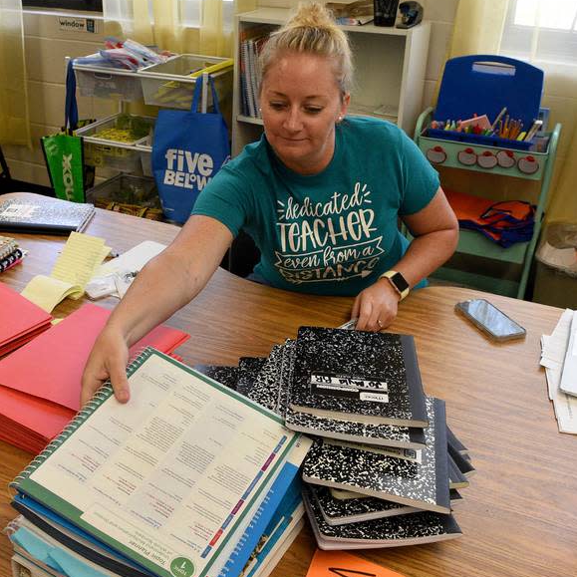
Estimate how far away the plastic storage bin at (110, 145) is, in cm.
332.8
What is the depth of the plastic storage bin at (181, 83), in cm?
306.4
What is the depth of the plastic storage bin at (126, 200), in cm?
339.5
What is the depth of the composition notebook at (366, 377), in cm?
110.6
